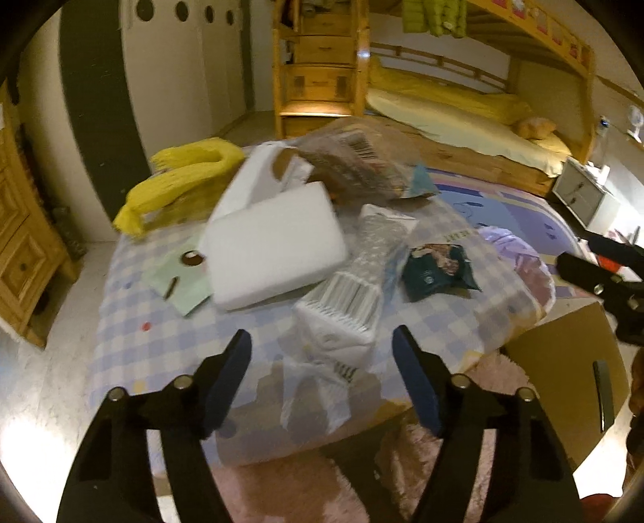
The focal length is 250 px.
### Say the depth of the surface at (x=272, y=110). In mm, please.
Around 2295 mm

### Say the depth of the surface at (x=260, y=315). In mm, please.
Around 184 mm

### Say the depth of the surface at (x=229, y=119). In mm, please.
Around 1771 mm

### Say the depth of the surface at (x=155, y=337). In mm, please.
Around 166 mm

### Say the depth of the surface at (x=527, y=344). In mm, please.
Around 280 mm

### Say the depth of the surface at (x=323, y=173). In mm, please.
Around 215 mm

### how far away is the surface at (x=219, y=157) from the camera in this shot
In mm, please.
Around 217 mm

